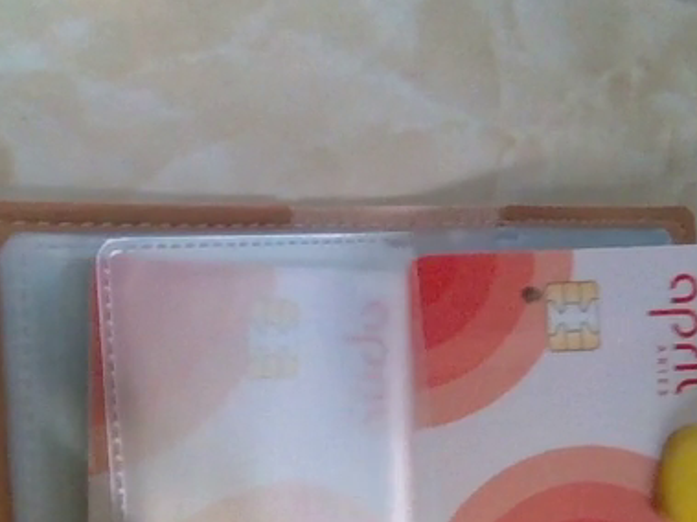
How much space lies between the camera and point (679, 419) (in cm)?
12.6

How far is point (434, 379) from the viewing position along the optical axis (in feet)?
0.374

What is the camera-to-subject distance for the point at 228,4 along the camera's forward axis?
118 mm

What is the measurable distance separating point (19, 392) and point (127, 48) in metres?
0.053

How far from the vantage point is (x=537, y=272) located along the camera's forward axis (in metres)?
0.119

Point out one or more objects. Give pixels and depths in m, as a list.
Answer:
- red-and-pink credit card (574, 431): 0.119 m

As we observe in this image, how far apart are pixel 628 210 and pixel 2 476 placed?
140 mm

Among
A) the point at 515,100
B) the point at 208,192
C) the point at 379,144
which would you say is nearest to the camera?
the point at 208,192

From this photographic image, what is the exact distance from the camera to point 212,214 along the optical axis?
0.368ft

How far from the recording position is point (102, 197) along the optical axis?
102mm

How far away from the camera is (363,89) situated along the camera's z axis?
13.2cm

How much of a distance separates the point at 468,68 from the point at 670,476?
0.082 metres

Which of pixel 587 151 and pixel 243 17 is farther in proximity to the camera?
pixel 587 151

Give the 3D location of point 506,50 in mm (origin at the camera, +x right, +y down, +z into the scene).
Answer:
(31, -42, 154)

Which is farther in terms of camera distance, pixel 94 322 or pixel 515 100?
pixel 515 100

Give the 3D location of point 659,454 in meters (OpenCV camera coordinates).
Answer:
(0.052, 0.033, 0.124)

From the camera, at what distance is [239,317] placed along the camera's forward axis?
10.0cm
